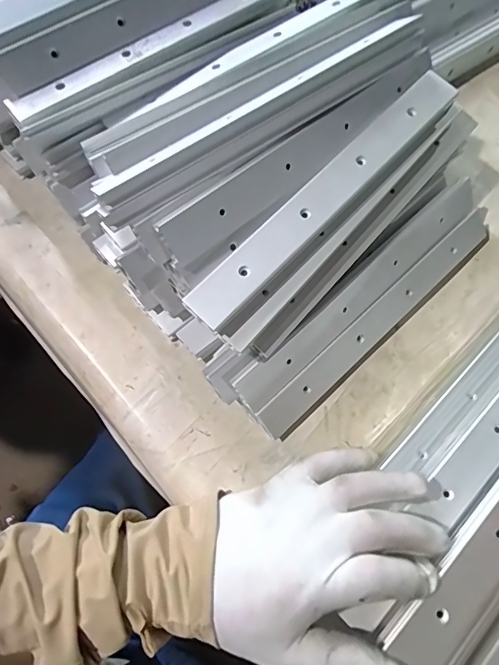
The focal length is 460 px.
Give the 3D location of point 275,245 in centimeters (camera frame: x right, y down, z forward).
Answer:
(1.7, -5.8, 30.3)

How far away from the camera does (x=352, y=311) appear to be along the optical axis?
0.35 meters

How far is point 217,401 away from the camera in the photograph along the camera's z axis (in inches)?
13.89

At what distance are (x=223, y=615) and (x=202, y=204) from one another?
0.804ft

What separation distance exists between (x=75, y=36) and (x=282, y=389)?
30.4cm

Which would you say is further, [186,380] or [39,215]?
[39,215]

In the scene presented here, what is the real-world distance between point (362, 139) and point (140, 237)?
0.17 meters

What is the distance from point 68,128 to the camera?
0.35 m

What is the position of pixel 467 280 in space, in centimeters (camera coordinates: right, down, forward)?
(18.9, -4.5, 39.9)

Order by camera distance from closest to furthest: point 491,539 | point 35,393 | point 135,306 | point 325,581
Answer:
point 325,581
point 491,539
point 135,306
point 35,393

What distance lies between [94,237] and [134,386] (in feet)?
0.40

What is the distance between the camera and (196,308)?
29.0 cm

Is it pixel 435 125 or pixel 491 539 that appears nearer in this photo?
pixel 491 539

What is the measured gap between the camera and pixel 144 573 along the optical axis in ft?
0.91

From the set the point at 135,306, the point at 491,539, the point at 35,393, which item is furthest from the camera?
the point at 35,393

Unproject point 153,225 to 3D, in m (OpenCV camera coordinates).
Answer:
(-0.059, -0.066, 0.284)

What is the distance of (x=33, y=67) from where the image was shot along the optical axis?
33.6cm

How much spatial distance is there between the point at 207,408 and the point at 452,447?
0.581 feet

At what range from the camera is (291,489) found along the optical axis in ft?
0.96

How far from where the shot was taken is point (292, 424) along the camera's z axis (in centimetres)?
34.5

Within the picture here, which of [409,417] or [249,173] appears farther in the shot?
[409,417]

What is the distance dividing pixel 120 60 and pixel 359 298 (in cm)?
26.0

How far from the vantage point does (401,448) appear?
32.4 cm
